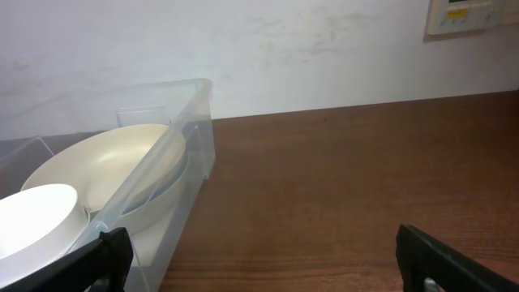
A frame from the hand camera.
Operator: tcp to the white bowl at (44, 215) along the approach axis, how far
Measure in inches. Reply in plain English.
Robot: The approach depth from the fingertips to the white bowl at (44, 215) is about 3.1in.
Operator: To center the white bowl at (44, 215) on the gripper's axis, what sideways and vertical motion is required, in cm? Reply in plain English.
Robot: The in-plane displacement from the gripper axis to the white bowl at (44, 215) amounts to 15.7cm to the left and 5.5cm down.
